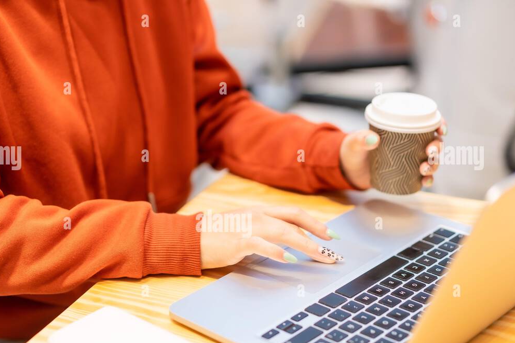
true distance the laptop keyboard at (371, 309) to the white plastic cup lid at (403, 112): 9 inches
the point at (70, 166)–the paper coffee cup at (401, 139) distance: 14 inches
distance between the laptop key at (371, 276) and the point at (86, 5): 18 inches
d(the point at (228, 201), the point at (2, 229)): 12 inches
measured depth of the laptop keyboard: 37 inches
the point at (2, 229) depth from viewpoint: 39 inches
farther item, the point at (86, 5) vs the laptop key at (371, 276): The point at (86, 5)
lens-to-paper coffee cup at (401, 139) distance: 42 inches
